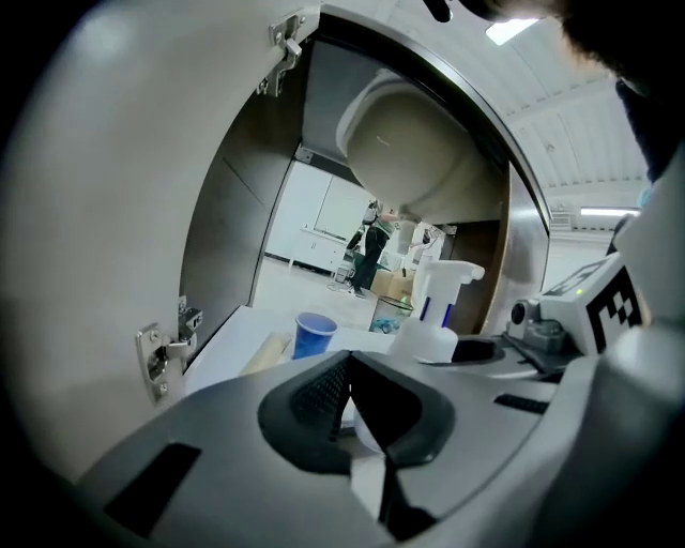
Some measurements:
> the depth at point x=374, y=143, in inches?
11.4in
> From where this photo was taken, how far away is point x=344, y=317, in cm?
121.8cm
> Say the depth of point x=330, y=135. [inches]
15.0in
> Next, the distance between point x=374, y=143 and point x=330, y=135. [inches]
7.1in
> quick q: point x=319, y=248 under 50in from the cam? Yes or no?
no
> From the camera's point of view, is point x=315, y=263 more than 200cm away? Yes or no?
yes
